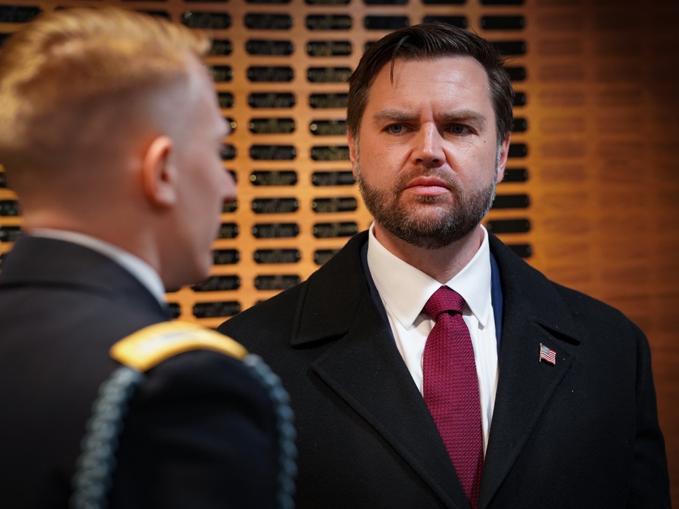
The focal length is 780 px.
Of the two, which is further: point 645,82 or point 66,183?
point 645,82

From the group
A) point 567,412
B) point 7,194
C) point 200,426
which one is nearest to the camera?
point 200,426

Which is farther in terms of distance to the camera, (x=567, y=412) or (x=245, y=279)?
(x=245, y=279)

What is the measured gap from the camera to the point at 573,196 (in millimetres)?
3619

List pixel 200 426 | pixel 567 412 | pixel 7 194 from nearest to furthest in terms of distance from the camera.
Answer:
pixel 200 426 → pixel 567 412 → pixel 7 194

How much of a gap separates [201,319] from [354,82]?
62.2 inches

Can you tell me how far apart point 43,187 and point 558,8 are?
3.21 meters

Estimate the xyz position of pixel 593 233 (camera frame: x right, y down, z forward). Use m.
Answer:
(1.19, -0.10, 3.62)

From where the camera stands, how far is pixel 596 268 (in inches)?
142

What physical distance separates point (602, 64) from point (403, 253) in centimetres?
211

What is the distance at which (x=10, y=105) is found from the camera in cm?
92

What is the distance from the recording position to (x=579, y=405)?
1.93 meters

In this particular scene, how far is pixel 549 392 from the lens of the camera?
6.24 feet

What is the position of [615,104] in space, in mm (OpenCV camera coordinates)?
(1289, -700, 3629)

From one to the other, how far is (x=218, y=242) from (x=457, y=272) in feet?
5.31

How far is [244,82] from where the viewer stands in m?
3.45

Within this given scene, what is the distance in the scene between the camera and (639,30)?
3626 mm

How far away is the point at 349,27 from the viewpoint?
11.5 ft

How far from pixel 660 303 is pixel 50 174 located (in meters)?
3.29

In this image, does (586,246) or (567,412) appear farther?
(586,246)

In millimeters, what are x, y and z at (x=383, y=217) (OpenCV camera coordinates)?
(112, -95, 2007)

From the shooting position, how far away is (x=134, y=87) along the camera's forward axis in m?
0.92

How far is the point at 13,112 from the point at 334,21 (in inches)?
108
